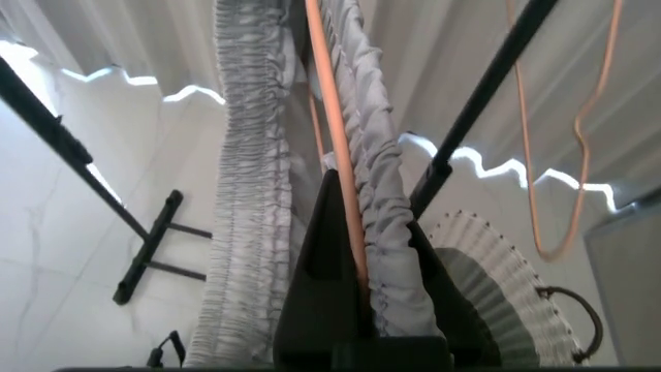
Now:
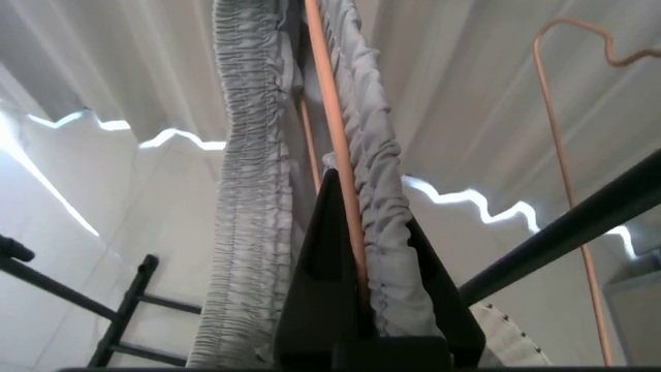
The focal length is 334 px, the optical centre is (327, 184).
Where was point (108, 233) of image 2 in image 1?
[138, 171]
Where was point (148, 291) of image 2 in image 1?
[174, 221]
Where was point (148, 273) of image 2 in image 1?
[174, 206]
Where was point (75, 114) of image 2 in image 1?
[105, 70]
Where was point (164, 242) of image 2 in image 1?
[188, 181]
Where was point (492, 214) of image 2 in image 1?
[485, 169]
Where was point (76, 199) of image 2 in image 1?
[109, 144]
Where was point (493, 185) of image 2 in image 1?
[486, 143]
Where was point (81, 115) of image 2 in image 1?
[110, 71]
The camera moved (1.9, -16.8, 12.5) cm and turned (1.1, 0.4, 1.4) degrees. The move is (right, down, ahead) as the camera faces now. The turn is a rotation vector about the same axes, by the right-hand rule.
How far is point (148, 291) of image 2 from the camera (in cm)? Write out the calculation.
Match in image 1: (174, 221)
Lens distortion: small
Corrected for the turn = (174, 221) rotated by (-1.1, -0.4, -1.4) degrees = (172, 231)
Shift in y = 231 - 291 = -60 px
Pixels from centre = 231 - 184 = 47 px
Depth = (focal length * move down - pixels from centre * move ahead) / shift = (334 * (-16.8) - 47 * 12.5) / (-60) = (-5611.2 - 587.5) / (-60) = -6198.7 / (-60) = 103.3 cm
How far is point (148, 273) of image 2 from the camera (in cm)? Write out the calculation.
Match in image 1: (174, 206)
Lens distortion: small
Corrected for the turn = (174, 206) rotated by (-1.1, -0.4, -1.4) degrees = (172, 216)
Shift in y = 216 - 273 = -57 px
Pixels from centre = 216 - 184 = 32 px
Depth = (focal length * move down - pixels from centre * move ahead) / shift = (334 * (-16.8) - 32 * 12.5) / (-57) = (-5611.2 - 400) / (-57) = -6011.2 / (-57) = 105.5 cm
